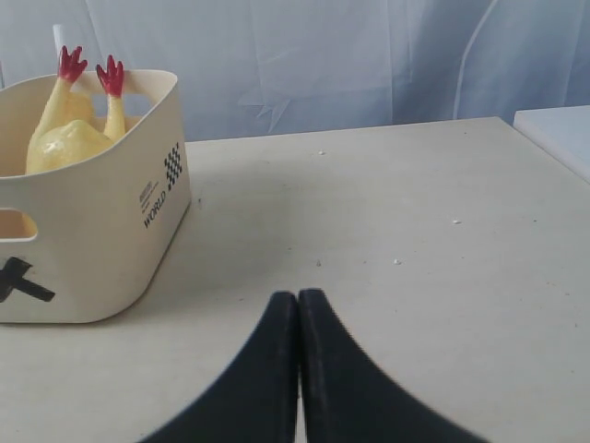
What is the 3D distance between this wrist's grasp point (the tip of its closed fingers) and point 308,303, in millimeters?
16

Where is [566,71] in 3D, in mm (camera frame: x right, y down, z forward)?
(475, -229, 800)

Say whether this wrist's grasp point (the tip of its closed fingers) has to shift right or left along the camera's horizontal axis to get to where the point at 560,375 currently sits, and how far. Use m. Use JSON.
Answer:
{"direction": "right", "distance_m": 0.182}

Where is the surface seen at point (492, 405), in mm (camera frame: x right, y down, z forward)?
(130, 132, 300)

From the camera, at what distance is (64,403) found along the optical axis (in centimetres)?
31.7

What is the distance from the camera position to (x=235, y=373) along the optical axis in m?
0.079

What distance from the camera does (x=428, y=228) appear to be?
47.3cm

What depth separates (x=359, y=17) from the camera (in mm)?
738

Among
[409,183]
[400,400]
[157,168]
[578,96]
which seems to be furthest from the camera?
[578,96]

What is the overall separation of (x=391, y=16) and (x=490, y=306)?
0.531 m

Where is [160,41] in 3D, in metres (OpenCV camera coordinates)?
(-0.217, -0.264, 0.746)

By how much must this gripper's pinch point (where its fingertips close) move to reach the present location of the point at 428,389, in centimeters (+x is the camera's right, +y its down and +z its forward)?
(9.0, 9.3, 19.2)

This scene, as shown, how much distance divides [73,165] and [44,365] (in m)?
0.160

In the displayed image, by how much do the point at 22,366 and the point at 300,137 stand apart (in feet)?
1.529

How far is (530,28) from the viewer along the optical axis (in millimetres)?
759

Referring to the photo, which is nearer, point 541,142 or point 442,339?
point 442,339

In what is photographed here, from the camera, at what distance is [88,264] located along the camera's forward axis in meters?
0.347

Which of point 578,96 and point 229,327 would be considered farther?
point 578,96

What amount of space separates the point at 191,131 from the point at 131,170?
0.486m

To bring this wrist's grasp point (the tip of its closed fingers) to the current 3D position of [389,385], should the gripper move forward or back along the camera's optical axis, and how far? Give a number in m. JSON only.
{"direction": "back", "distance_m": 0.046}

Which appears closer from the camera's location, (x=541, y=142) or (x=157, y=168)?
(x=157, y=168)

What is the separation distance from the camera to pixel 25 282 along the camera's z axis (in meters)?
0.349

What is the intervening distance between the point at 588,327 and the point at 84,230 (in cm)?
38.6

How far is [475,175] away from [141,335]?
0.421 meters

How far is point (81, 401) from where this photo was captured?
0.318 m

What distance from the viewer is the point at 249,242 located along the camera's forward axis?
0.469 m

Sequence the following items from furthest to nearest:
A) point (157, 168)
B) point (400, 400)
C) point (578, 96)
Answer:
point (578, 96)
point (157, 168)
point (400, 400)
